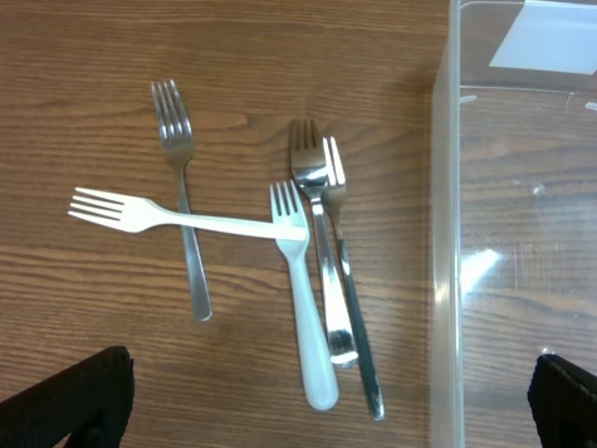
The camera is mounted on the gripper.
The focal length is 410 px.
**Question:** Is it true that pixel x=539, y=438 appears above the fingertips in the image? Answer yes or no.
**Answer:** No.

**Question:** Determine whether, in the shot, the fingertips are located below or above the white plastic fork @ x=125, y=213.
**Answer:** Below.

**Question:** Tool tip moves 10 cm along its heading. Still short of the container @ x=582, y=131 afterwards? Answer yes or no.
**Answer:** Yes.

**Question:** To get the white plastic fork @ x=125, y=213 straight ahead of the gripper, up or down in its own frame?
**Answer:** down

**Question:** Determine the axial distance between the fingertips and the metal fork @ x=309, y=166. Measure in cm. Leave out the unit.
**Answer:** 22.4

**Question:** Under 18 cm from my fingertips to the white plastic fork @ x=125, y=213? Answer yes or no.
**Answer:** No.

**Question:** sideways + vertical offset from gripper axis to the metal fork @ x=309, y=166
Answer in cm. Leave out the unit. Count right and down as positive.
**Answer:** -1.8, 2.5

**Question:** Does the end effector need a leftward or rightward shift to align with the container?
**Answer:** right

